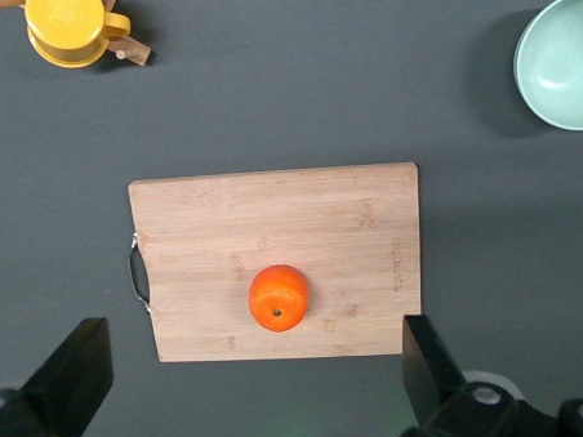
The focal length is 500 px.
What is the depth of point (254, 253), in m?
0.59
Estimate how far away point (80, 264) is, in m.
0.62
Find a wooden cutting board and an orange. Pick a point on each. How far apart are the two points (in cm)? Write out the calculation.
Wooden cutting board: at (261, 219), depth ~ 57.8 cm
Orange: at (279, 298), depth ~ 54.0 cm
Gap in the image plane ~ 8.4 cm
Depth gap = 57.8 - 54.0 = 3.8 cm
Distance = sqrt(gap in the image plane**2 + depth gap**2) = sqrt(8.4**2 + 3.8**2) = 9.2 cm
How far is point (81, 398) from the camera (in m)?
0.13
